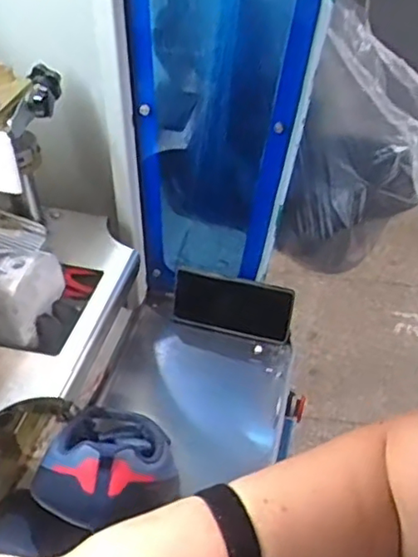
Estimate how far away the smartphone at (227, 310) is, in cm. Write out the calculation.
Edge pixels: (174, 294), (291, 317)
Physical size parallel to the image plane ≈ 16.1 cm
Size in pixels = √((291 - 174)² + (317 - 294)²) = 119 px
Focal length ≈ 620 px
Depth = focal length · physical size / size in pixels = 620 · 16.1 / 119 = 83.9 cm
